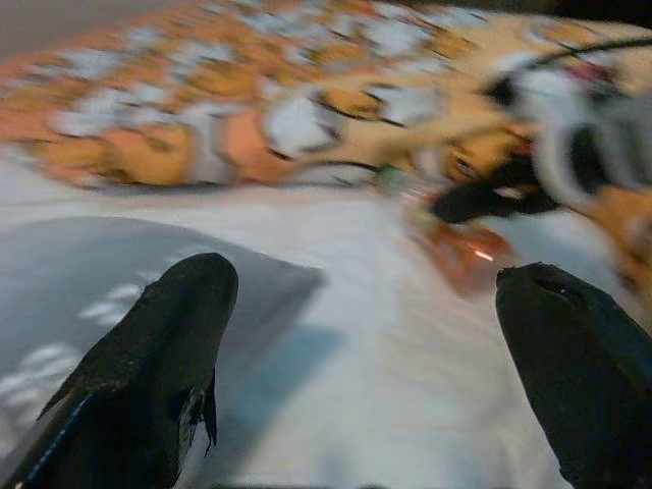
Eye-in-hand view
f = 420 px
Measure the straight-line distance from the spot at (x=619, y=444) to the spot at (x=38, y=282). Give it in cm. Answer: approx 23.0 cm
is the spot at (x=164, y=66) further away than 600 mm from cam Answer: yes
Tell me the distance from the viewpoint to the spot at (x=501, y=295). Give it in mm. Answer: Approximately 100 mm.
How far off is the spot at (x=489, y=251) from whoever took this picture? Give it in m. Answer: Around 0.333 m.
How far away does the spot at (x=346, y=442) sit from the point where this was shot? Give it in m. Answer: The camera is 0.287 m from the spot at (x=346, y=442).
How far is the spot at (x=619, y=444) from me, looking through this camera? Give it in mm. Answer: Maybe 62 mm.
